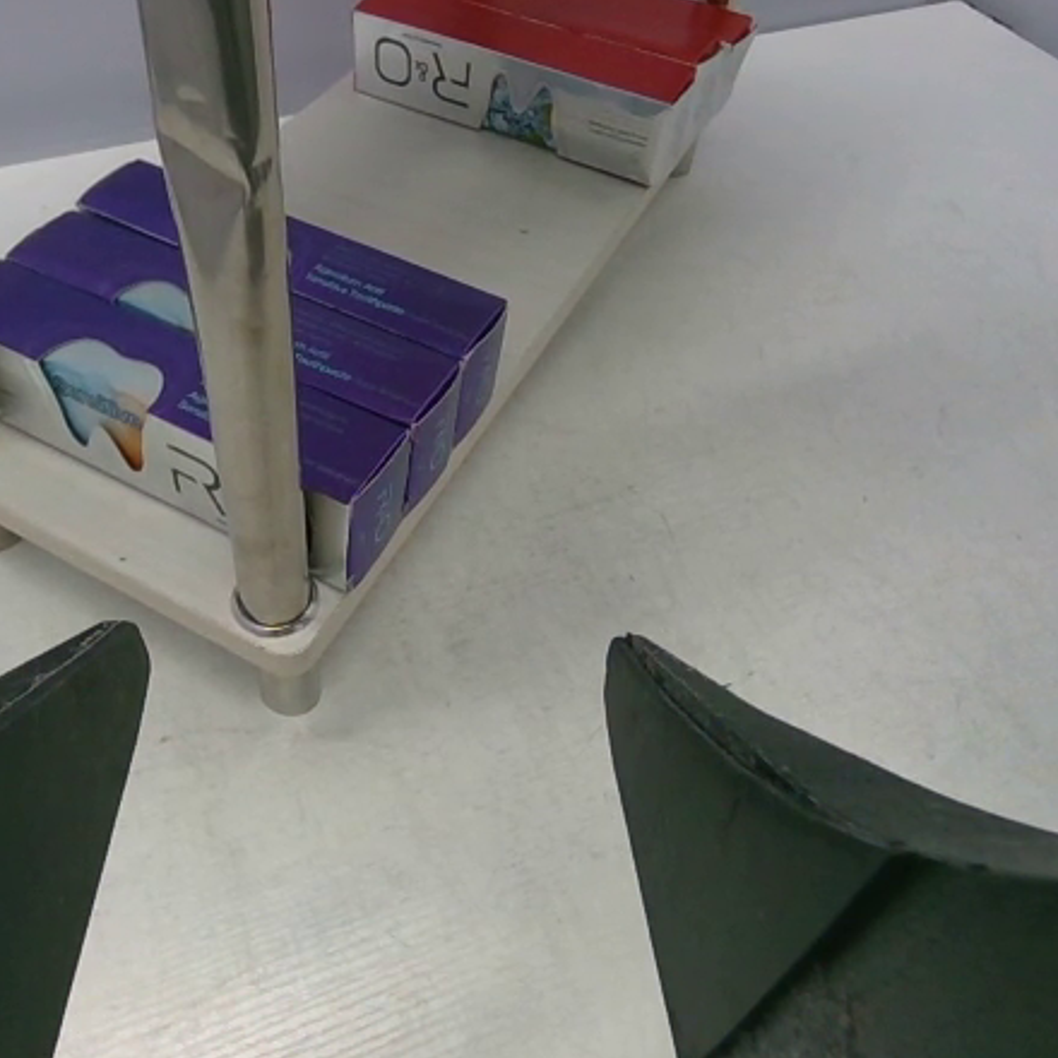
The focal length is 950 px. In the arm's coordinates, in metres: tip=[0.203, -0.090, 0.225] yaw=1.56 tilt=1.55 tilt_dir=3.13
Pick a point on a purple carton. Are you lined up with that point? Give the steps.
Purple carton: at (80, 371)
Where the gripper would land if it went straight down: (366, 987)
Error right in the image ≈ -0.108 m
Error up in the image ≈ 0.173 m
Image right, in the arm's axes = (cos(yaw), sin(yaw)) = (cos(1.56), sin(1.56)) = (0.011, 1.000)
Image up, in the arm's axes = (-sin(yaw), cos(yaw)) = (-1.000, 0.011)
Move = error right · image right + error up · image up = -0.108 · (0.011, 1.000) + 0.173 · (-1.000, 0.011) = (-0.174, -0.106) m
Goal = tip + move = (0.203, -0.090) + (-0.174, -0.106) = (0.029, -0.196) m
Distance to move = √((-0.174)² + (-0.106)²) = 0.204 m
Lined up (within 0.02 m)? 0.204 ≥ 0.02, so no
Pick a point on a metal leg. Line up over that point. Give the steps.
Metal leg: at (294, 696)
Where the gripper would land if it went straight down: (366, 987)
Error right in the image ≈ -0.031 m
Error up in the image ≈ 0.101 m
Image right, in the arm's axes = (cos(yaw), sin(yaw)) = (cos(1.56), sin(1.56)) = (0.011, 1.000)
Image up, in the arm's axes = (-sin(yaw), cos(yaw)) = (-1.000, 0.011)
Move = error right · image right + error up · image up = -0.031 · (0.011, 1.000) + 0.101 · (-1.000, 0.011) = (-0.101, -0.030) m
Goal = tip + move = (0.203, -0.090) + (-0.101, -0.030) = (0.102, -0.120) m
Distance to move = √((-0.101)² + (-0.030)²) = 0.105 m
Already lined up (within 0.02 m)? 0.105 ≥ 0.02, so no
